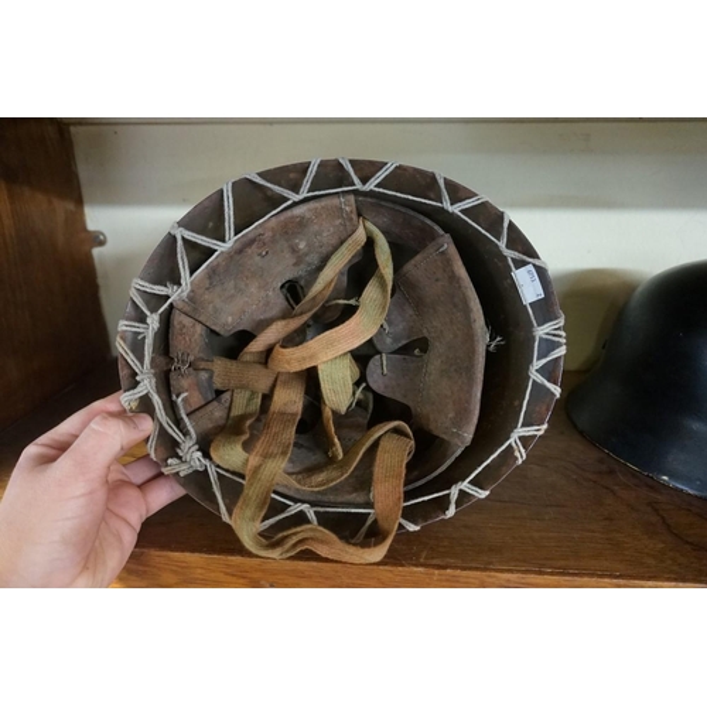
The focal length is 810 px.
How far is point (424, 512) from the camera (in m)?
0.506
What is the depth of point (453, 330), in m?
0.501
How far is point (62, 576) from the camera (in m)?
0.478
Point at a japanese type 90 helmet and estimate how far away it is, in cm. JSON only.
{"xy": [342, 355], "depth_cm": 50.4}
